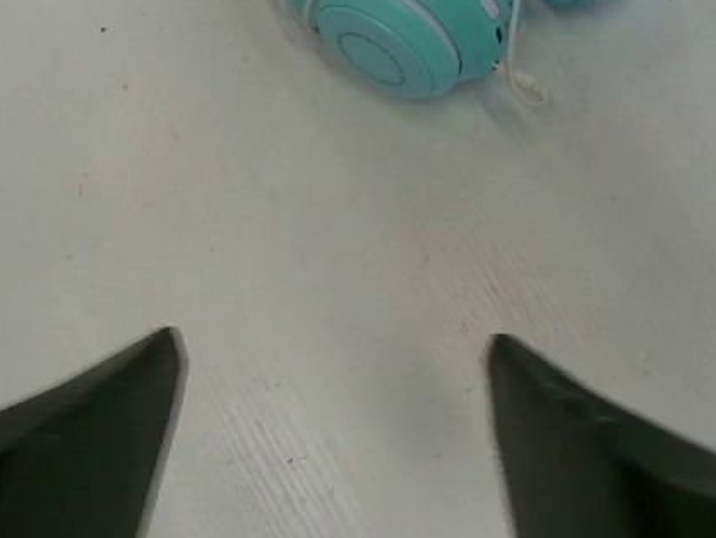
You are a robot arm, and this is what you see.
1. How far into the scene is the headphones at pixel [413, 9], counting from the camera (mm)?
255 mm
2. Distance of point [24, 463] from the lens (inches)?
3.2 in
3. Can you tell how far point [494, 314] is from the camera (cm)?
30.3 cm
